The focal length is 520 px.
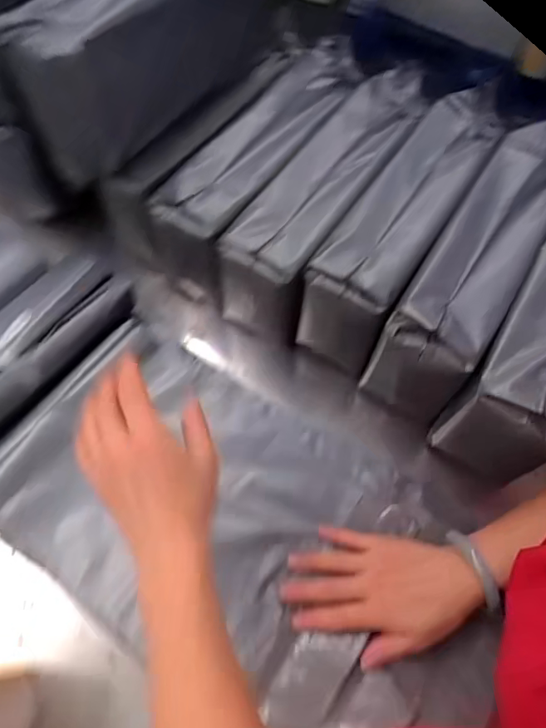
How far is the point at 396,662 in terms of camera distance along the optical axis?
0.43 meters

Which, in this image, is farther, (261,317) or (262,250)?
(261,317)

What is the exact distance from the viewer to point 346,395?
60.6 cm

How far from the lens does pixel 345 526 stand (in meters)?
0.49

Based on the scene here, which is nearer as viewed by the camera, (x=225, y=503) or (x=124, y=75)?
(x=225, y=503)

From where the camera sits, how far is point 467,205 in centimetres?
53.3

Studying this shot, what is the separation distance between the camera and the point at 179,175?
537 mm

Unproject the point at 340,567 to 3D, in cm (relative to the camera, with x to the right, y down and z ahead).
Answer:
(6.0, 18.0, 46.0)

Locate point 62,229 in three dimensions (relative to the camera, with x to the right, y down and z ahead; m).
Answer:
(-0.275, -0.176, 0.685)

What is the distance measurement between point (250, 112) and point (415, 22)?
227.9cm

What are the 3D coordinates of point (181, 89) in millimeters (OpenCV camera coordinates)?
(-138, -414, 789)

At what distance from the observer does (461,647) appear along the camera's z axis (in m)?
0.43

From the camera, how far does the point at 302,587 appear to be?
0.46m

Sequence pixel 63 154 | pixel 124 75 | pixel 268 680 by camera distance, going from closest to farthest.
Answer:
pixel 268 680, pixel 63 154, pixel 124 75

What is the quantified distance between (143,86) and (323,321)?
1.516 ft

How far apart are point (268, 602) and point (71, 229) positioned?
1.683ft

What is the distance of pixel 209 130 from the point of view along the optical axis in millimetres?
590

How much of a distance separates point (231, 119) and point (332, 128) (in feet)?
0.38

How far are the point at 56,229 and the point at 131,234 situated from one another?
11.8cm

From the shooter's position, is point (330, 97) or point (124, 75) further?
point (124, 75)

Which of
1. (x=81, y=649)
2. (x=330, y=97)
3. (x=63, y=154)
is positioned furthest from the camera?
(x=330, y=97)

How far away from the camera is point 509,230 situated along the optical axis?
20.31 inches

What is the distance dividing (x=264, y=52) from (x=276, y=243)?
30.7 cm
